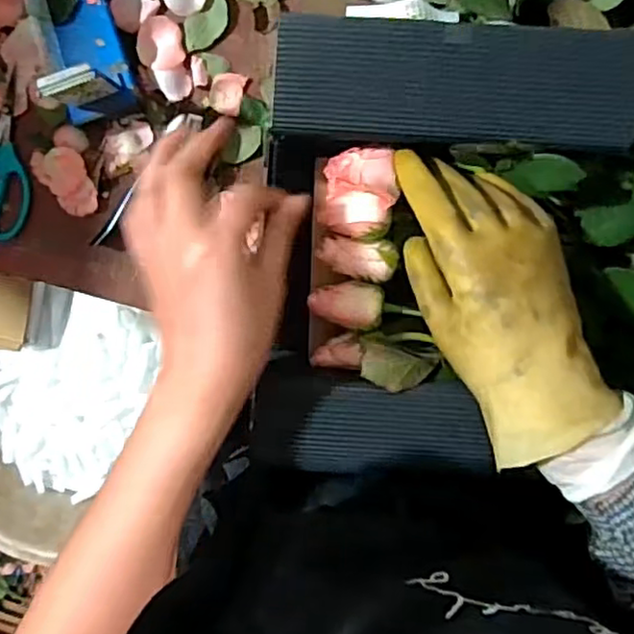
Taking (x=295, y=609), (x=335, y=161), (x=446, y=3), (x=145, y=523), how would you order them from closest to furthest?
1. (x=295, y=609)
2. (x=145, y=523)
3. (x=335, y=161)
4. (x=446, y=3)

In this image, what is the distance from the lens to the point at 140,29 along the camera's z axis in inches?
20.55

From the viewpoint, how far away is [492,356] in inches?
14.81

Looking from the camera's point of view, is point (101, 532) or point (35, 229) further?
point (35, 229)

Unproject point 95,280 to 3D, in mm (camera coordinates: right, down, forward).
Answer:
(-201, -33, 574)

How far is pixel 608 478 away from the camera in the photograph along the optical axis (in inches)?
14.49

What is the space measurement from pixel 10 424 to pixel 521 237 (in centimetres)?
112.8

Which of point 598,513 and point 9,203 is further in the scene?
point 9,203

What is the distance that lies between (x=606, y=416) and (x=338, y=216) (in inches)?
7.29

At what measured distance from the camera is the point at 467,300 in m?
0.375

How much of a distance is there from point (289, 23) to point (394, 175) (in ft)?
0.367

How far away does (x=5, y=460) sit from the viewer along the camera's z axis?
1.234 m

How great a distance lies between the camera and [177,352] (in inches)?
14.36

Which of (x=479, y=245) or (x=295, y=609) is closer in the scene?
(x=295, y=609)

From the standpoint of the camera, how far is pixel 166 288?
36.1 centimetres

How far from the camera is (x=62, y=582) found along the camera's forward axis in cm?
36.9

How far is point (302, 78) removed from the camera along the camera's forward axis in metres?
0.369

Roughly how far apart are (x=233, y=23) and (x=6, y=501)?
1.079 meters

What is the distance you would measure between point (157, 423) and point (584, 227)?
298 millimetres

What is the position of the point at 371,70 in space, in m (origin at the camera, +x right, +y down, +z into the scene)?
(0.032, -0.144, 0.371)

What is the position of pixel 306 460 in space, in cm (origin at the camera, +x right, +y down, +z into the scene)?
(-0.7, 8.7, 41.1)

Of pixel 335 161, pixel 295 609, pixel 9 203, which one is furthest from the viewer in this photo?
pixel 9 203

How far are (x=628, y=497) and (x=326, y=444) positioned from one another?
0.162 m
